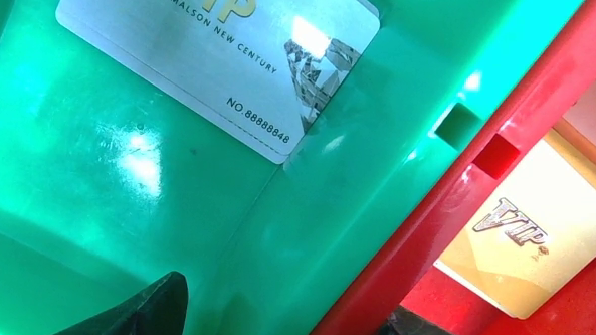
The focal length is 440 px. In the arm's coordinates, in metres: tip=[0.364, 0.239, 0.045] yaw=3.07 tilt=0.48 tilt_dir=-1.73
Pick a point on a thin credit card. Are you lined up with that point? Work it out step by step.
Thin credit card: pixel (249, 48)
Where the gripper would land: (261, 281)
Offset right in the image ≈ -0.002 m
Offset up in the image ≈ 0.074 m
Image right, in the arm's axes = (cos(yaw), sin(yaw)) = (cos(3.07), sin(3.07)) = (-0.997, 0.072)
Image up, in the arm's axes = (-sin(yaw), cos(yaw)) = (-0.072, -0.997)
Move = offset right × image right + offset up × image up = -0.002 × (-0.997, 0.072) + 0.074 × (-0.072, -0.997) = (-0.003, -0.074) m
Target = tip + move = (0.364, 0.239) + (-0.003, -0.074) = (0.361, 0.165) m
Distance to move = √((-0.003)² + (-0.074)²) = 0.074 m
Lined up (within 0.02 m)? 0.074 ≥ 0.02, so no
